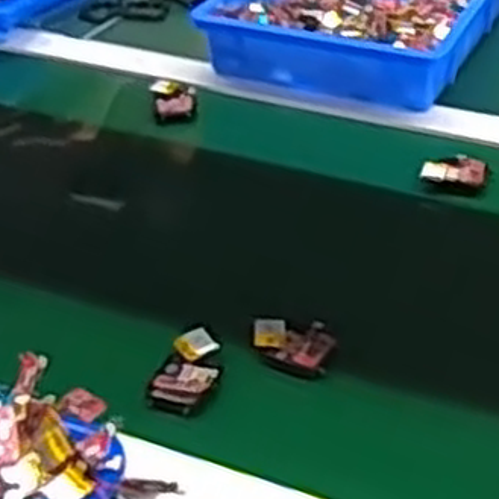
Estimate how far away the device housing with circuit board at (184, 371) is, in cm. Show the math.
Endpoints: (207, 329), (156, 410)
Physical size ≈ 5.9 cm
Size in pixels = sqrt((207 - 156)^2 + (410 - 329)^2) = 96 px
Focal length ≈ 1050 px
Depth = focal length * physical size / size in pixels = 1050 * 5.9 / 96 = 64.5 cm
